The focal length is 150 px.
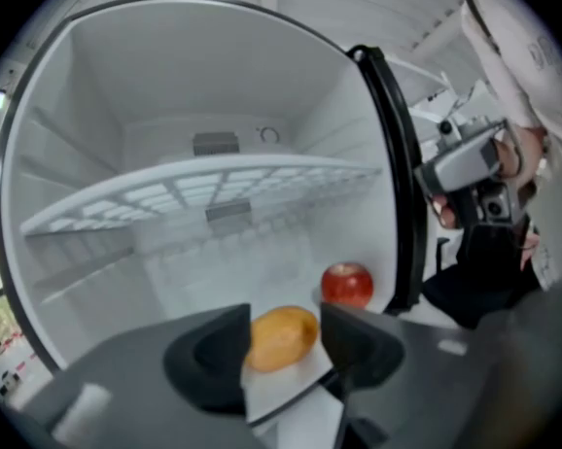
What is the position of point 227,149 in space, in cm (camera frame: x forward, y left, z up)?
(26.3, 10.5, 14.8)

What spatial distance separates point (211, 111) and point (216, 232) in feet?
0.775

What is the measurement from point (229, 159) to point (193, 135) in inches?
9.45

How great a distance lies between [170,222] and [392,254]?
0.365 meters

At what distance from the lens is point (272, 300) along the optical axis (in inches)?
11.86

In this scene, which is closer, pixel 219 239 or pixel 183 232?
pixel 183 232

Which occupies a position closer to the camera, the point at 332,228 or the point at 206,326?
the point at 206,326

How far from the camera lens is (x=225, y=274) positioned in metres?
0.261

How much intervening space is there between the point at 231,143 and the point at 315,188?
0.639 feet

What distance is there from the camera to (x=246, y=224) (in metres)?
0.287

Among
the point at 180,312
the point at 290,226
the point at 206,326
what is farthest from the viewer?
the point at 290,226

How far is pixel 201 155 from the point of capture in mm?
239

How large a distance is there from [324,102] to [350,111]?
0.215 ft

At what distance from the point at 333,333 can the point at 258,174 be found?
0.128 metres

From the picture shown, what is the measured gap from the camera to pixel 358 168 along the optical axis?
0.152 meters

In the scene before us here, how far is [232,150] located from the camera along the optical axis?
269 millimetres

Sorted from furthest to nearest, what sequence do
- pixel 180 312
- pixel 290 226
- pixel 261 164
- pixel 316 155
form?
pixel 290 226 > pixel 316 155 > pixel 180 312 > pixel 261 164

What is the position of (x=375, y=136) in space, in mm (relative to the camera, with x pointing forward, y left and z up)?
(178, -140, 133)

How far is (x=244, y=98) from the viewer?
220mm

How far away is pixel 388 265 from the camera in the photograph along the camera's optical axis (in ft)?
0.651

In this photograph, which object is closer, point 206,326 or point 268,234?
point 206,326

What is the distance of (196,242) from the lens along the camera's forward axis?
240 millimetres

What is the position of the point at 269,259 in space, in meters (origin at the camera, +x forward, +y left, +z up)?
(0.308, 0.024, -0.076)
